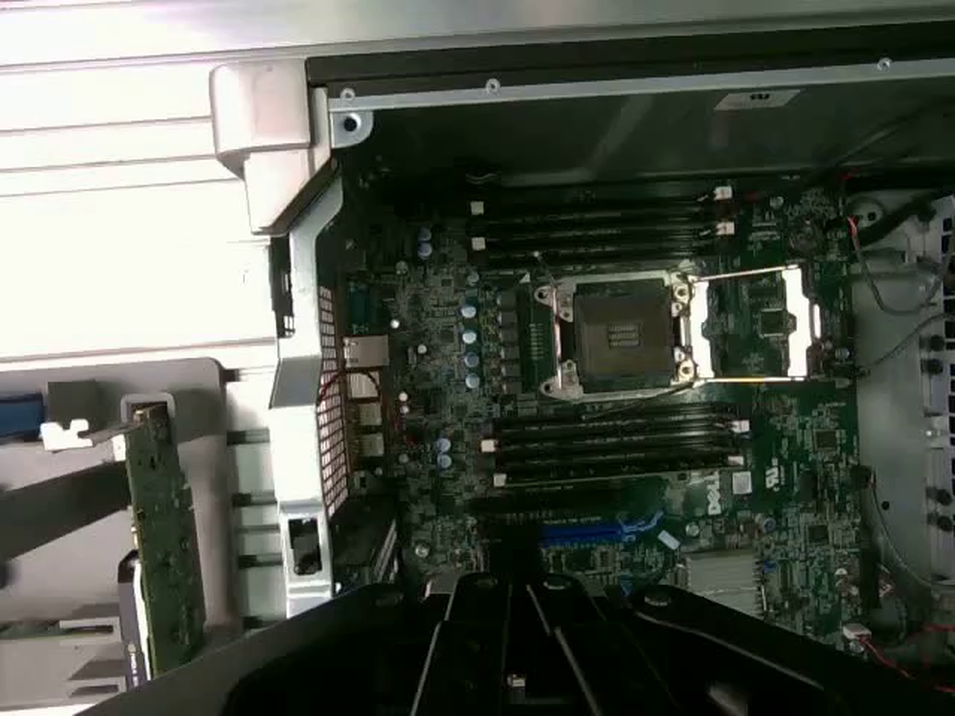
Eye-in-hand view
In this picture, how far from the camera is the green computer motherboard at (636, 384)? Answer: 353mm
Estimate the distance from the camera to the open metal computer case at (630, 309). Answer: 352mm
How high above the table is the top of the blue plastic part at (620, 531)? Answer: 21mm
